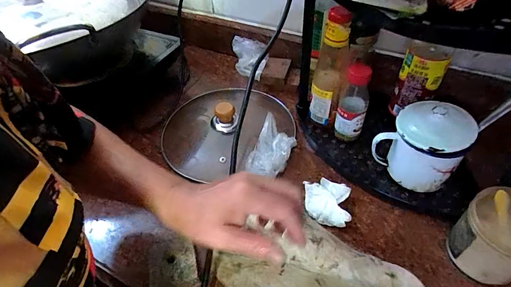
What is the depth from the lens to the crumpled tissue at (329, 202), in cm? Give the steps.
Edge pixels: (327, 179), (327, 226)
Real span across the view ≈ 6.7 cm
Apparent span = 226 − 179 = 47 px
Focal length ≈ 310 px
Distance from the camera = focal length × real span ÷ apparent span = 310 × 6.7 ÷ 47 = 44.2 cm
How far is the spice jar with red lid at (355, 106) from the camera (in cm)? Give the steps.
Edge pixels: (363, 63), (343, 140)
Real span across the view ≈ 12.8 cm
Apparent span = √((363 − 343)² + (140 − 63)²) = 80 px
Distance from the camera = focal length × real span ÷ apparent span = 310 × 12.8 ÷ 80 = 49.6 cm
